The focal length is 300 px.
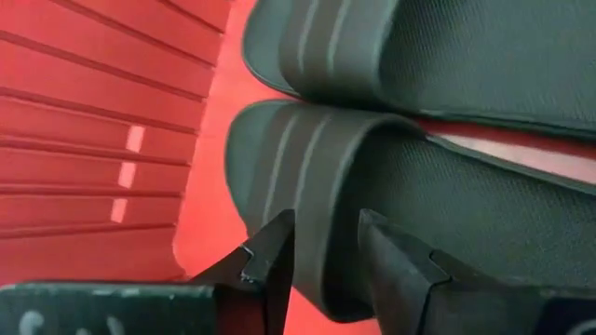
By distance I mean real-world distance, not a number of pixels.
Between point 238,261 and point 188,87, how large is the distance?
0.246m

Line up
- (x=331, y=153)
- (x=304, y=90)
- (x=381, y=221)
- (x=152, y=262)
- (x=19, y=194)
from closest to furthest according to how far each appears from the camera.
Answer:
(x=381, y=221), (x=331, y=153), (x=304, y=90), (x=19, y=194), (x=152, y=262)

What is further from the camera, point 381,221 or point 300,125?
point 300,125

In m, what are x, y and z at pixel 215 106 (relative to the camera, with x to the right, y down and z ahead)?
(-0.080, -0.060, 0.284)

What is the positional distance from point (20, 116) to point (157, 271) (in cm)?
15.7

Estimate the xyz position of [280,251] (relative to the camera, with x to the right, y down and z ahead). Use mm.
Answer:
(-5, 19, 71)

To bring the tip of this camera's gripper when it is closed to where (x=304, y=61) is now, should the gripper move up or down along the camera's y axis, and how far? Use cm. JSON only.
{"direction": "up", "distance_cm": 7.7}

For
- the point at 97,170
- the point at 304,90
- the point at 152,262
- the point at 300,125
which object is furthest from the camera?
the point at 152,262

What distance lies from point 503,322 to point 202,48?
29.3cm

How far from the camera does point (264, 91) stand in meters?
0.250

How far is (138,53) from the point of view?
0.236m

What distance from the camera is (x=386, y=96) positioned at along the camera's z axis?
0.459 feet

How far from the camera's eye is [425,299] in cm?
6.1

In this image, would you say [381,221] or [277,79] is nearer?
[381,221]

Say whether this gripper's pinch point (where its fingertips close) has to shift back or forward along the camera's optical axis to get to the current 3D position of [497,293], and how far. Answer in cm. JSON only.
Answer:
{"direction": "back", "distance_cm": 6.8}

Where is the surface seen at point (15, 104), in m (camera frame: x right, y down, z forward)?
(-0.182, -0.042, 0.190)

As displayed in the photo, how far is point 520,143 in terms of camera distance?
13.6cm

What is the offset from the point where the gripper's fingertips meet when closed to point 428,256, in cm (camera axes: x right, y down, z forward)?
(1.9, 0.1, -4.1)

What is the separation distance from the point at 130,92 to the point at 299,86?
150 millimetres

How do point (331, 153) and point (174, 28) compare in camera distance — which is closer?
point (331, 153)

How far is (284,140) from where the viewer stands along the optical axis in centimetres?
15.9

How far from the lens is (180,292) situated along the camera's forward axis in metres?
0.034

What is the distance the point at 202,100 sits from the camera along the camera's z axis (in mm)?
288

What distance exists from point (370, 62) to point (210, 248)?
21.0 cm

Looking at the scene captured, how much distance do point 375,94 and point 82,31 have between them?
0.676ft

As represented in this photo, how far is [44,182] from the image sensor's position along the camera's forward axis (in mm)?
212

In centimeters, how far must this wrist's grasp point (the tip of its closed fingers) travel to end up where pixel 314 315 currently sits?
11.6
